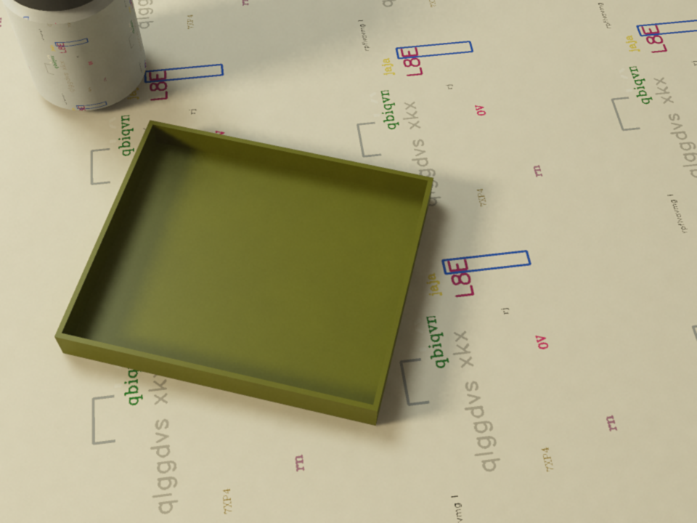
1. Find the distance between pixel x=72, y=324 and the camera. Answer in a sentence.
Pixel x=72, y=324 sits 54.4 centimeters from the camera.
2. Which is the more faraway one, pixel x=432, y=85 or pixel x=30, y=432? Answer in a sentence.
Given pixel x=432, y=85 and pixel x=30, y=432, the farther one from the lens is pixel x=432, y=85.
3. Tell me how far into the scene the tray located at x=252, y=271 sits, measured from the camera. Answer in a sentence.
The camera is separated from the tray located at x=252, y=271 by 57.3 centimeters.
